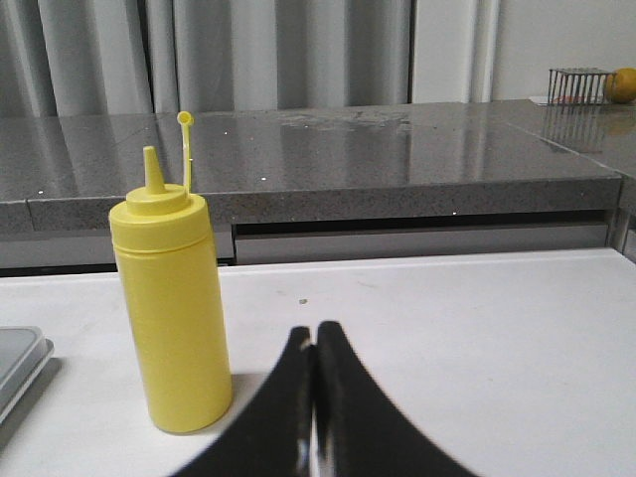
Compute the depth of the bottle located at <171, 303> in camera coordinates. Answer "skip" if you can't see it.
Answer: Around 31.2 cm
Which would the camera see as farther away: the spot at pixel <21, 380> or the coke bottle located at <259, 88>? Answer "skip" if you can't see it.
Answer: skip
